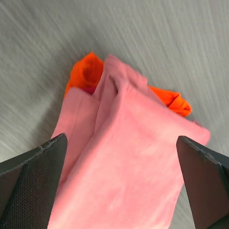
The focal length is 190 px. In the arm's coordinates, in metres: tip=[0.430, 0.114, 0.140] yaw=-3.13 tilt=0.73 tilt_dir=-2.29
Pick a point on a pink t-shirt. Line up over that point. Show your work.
Pink t-shirt: pixel (132, 158)
Where the gripper would land: (91, 113)
Gap right in the image ≈ 0.044 m
Gap up in the image ≈ -0.066 m
Image right, in the arm's axes = (cos(yaw), sin(yaw)) = (cos(-3.13), sin(-3.13)) = (-1.000, -0.012)
Image up, in the arm's axes = (-sin(yaw), cos(yaw)) = (0.012, -1.000)
Move = gap right × image right + gap up × image up = 0.044 × (-1.000, -0.012) + (-0.066) × (0.012, -1.000) = (-0.045, 0.065) m
Target = tip + move = (0.430, 0.114) + (-0.045, 0.065) = (0.385, 0.179) m
Distance to move = √((-0.045)² + 0.065²) = 0.079 m
Lined up before the move (within 0.02 m)? 0.079 ≥ 0.02, so no
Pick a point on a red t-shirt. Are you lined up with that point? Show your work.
Red t-shirt: pixel (132, 138)
Where the gripper would land: (91, 113)
Gap right in the image ≈ 0.045 m
Gap up in the image ≈ -0.038 m
Image right, in the arm's axes = (cos(yaw), sin(yaw)) = (cos(-3.13), sin(-3.13)) = (-1.000, -0.012)
Image up, in the arm's axes = (-sin(yaw), cos(yaw)) = (0.012, -1.000)
Move = gap right × image right + gap up × image up = 0.045 × (-1.000, -0.012) + (-0.038) × (0.012, -1.000) = (-0.045, 0.037) m
Target = tip + move = (0.430, 0.114) + (-0.045, 0.037) = (0.385, 0.151) m
Distance to move = √((-0.045)² + 0.037²) = 0.058 m
Lined up (within 0.02 m)? 0.058 ≥ 0.02, so no
